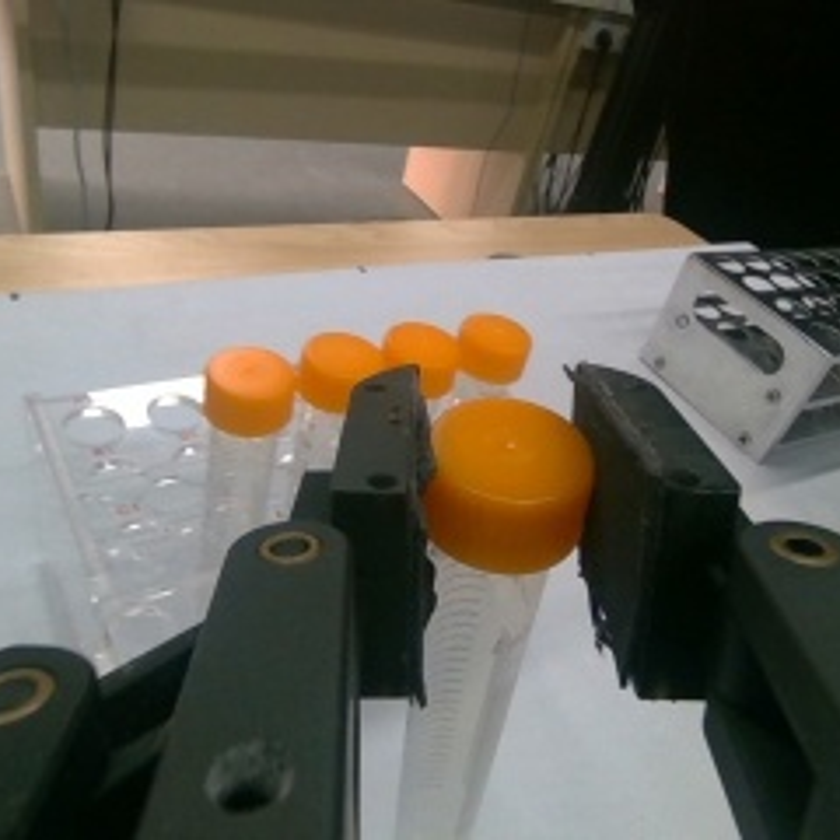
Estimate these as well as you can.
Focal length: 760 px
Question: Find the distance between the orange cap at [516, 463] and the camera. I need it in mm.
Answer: around 97 millimetres

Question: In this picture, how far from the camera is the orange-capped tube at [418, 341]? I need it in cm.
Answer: around 19.8 centimetres

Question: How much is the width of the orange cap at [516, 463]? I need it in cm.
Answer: around 1.9 centimetres

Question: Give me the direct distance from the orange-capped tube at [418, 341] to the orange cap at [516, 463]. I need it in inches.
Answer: around 4.1 inches

